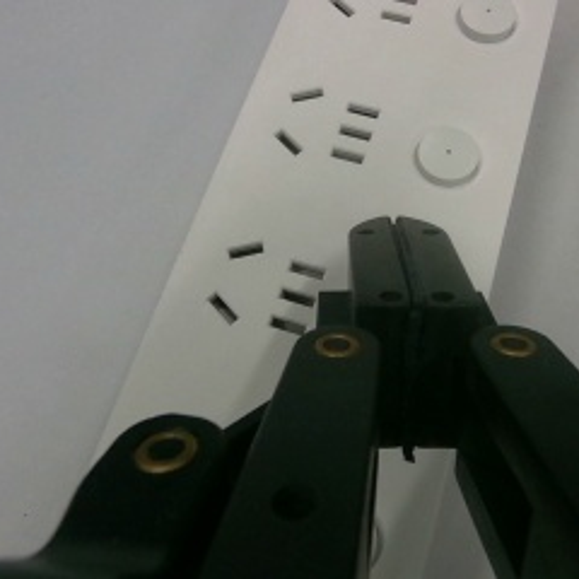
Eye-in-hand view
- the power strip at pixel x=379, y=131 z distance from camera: 12.5 cm
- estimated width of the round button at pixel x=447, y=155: 1.5 cm
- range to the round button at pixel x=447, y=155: 12.1 cm
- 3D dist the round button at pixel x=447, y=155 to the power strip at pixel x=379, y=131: 1.7 cm
